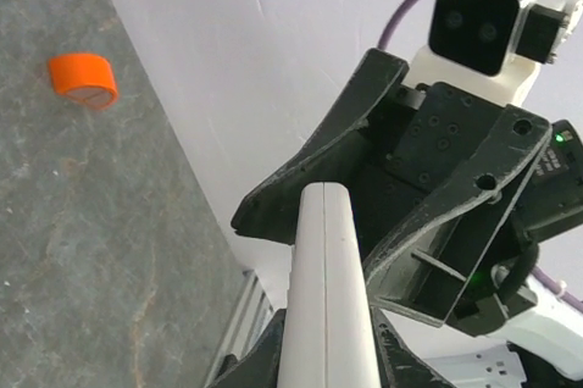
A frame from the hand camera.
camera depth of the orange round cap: 48.4 centimeters
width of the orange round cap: 5.5 centimeters
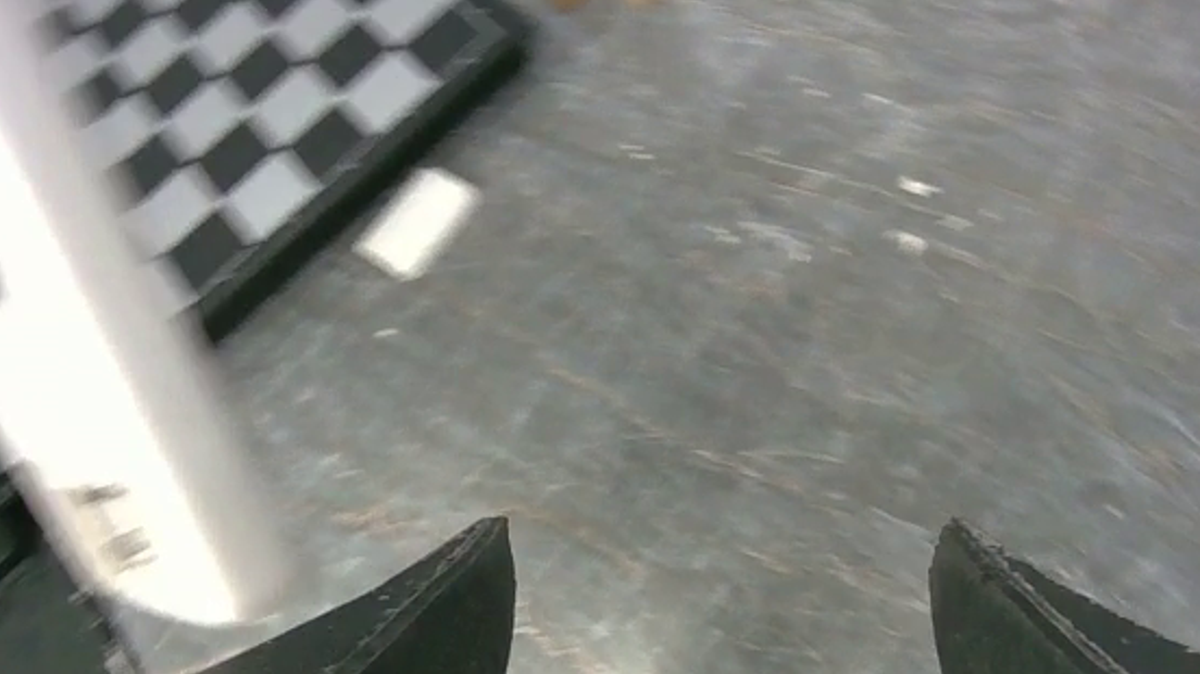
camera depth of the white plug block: 41.5 centimeters
